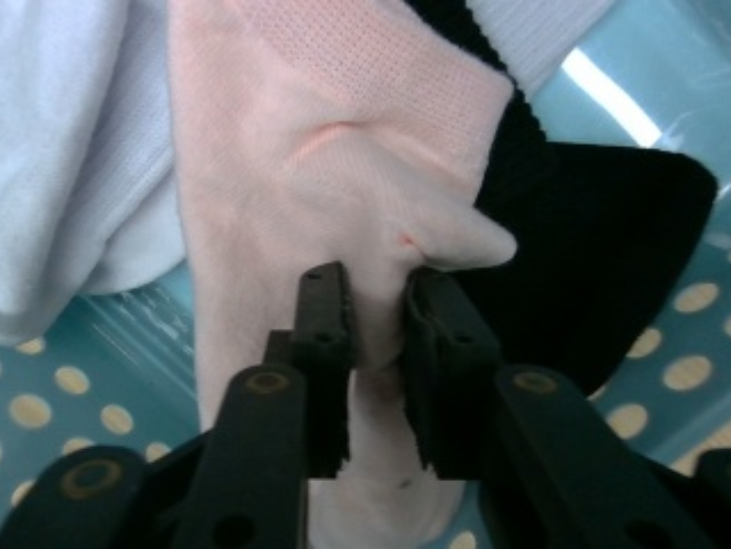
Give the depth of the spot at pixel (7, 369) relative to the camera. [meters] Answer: 0.108 meters.
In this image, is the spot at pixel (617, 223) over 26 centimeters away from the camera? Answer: No.
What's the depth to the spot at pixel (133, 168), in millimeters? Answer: 109 millimeters.
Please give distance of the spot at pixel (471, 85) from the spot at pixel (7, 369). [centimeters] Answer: 11.5 centimeters.
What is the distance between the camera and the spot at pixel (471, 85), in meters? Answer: 0.084 meters.
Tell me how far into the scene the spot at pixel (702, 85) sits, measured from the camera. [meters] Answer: 0.125 meters.
